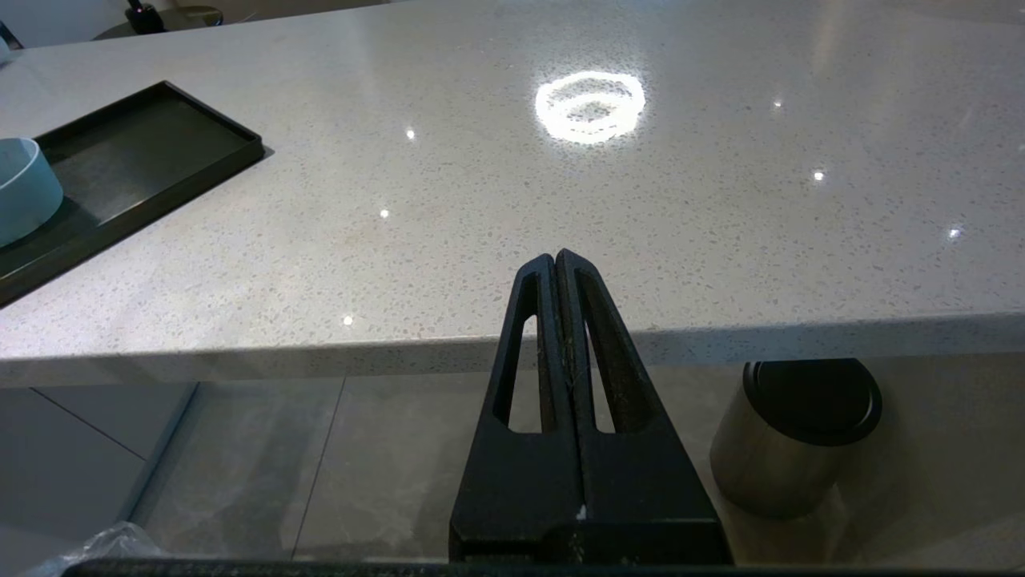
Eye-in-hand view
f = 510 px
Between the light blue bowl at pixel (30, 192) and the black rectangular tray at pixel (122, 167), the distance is 81 mm.
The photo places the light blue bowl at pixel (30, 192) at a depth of 429 mm.
